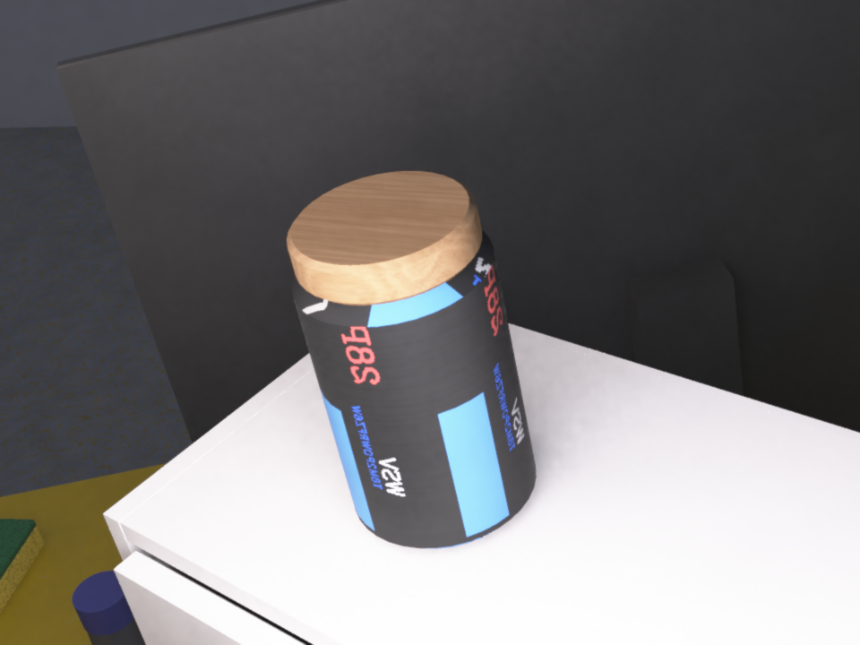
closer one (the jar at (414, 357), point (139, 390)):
the jar at (414, 357)
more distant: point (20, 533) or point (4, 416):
point (4, 416)
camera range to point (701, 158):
755mm
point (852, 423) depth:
870mm
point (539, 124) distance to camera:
731mm
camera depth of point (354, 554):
504mm
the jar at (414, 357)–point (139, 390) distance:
2503mm
